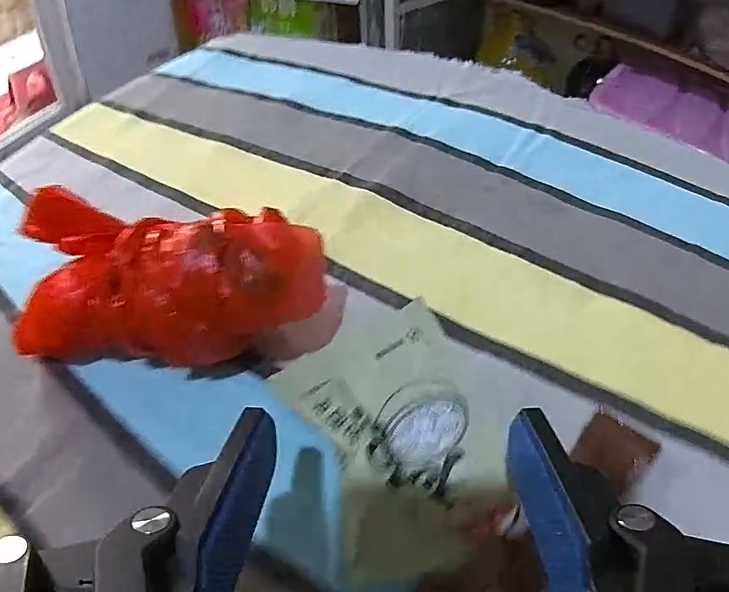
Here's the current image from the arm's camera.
Between the spot at (x=724, y=317) and the spot at (x=149, y=356), what's the distance (metres)?
=> about 0.23 metres
Between the spot at (x=694, y=402) and the spot at (x=602, y=132), what's the distance (metres)?
=> about 0.18 metres
Between the spot at (x=133, y=192) and the spot at (x=135, y=81), what's the distance (metres)?
=> about 0.18 metres
